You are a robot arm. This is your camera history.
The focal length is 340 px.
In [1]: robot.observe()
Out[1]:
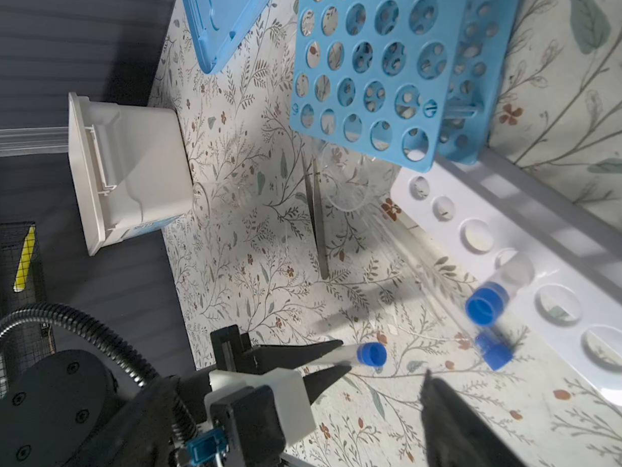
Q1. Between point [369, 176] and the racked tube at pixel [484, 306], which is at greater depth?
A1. point [369, 176]

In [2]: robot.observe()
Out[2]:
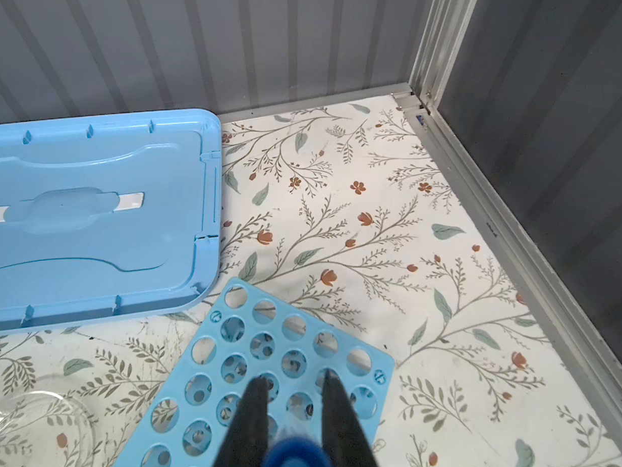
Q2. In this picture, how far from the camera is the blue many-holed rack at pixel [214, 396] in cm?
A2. 21.7 centimetres

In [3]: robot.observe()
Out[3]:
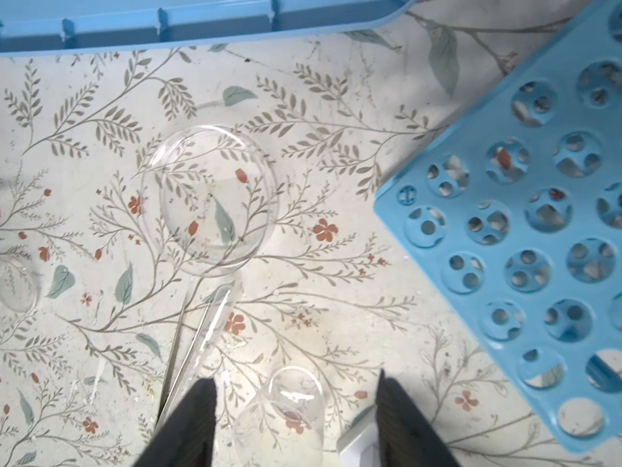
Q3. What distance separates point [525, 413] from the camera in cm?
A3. 21.2 centimetres

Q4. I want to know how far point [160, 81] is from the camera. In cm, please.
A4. 21.9 centimetres

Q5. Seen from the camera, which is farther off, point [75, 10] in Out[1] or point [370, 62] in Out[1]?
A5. point [75, 10] in Out[1]

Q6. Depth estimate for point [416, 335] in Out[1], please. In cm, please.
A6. 29.2 centimetres

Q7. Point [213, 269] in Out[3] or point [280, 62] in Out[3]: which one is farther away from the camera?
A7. point [213, 269] in Out[3]

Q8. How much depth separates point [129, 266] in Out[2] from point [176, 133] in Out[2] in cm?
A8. 8.9 centimetres

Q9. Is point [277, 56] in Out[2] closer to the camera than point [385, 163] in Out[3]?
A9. no

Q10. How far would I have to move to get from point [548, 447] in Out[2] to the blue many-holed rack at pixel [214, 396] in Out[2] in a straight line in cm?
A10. 23.8 centimetres

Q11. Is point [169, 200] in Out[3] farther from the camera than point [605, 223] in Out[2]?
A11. no

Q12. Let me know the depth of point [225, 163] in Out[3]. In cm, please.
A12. 22.0 centimetres

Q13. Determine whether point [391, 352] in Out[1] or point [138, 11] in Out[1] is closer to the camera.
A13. point [391, 352] in Out[1]

